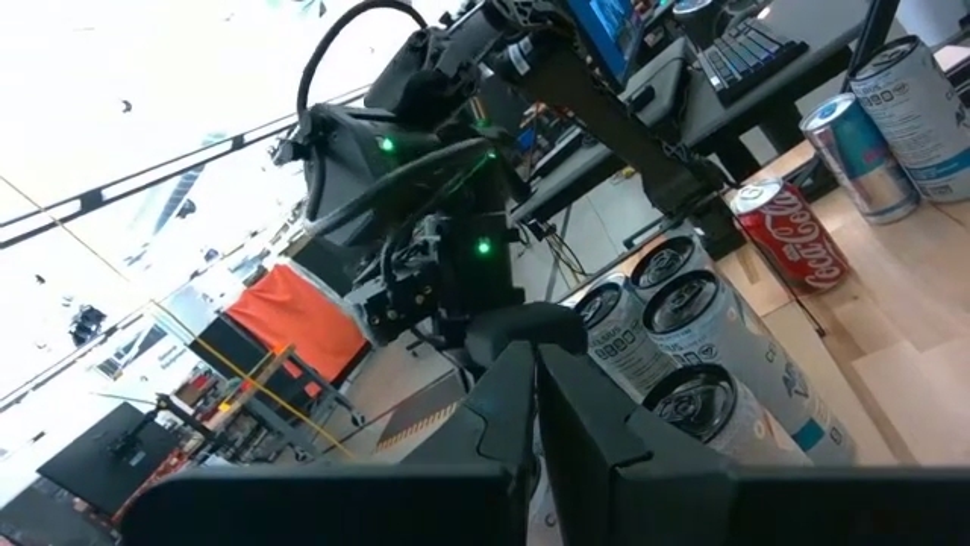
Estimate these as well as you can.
Query: Estimate the distance from the camera to the black-topped can at pixel 702,323. Tell me briefly.
Result: Close to 28.3 cm.
Query: Estimate the physical length of the red cola can at pixel 782,226 from the picture. Tell me briefly.
Result: 13.1 cm, roughly.
